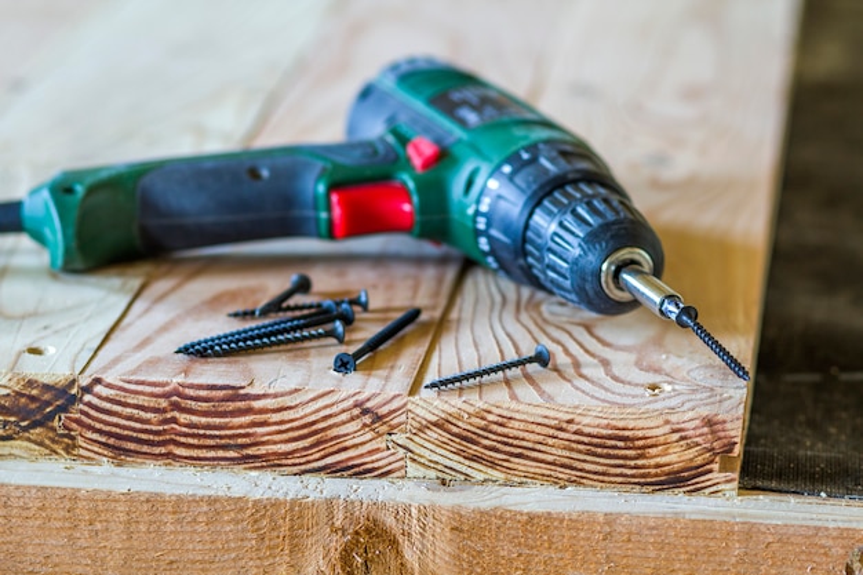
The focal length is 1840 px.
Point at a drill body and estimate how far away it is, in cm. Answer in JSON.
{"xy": [379, 185], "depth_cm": 61.6}
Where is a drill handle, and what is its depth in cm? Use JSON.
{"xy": [199, 202], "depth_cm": 61.4}
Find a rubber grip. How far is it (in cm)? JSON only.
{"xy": [244, 193], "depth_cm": 61.7}
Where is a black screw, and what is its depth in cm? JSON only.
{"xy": [273, 328], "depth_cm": 56.2}
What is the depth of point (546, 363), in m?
0.55
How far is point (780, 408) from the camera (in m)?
0.62
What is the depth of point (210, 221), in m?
0.62
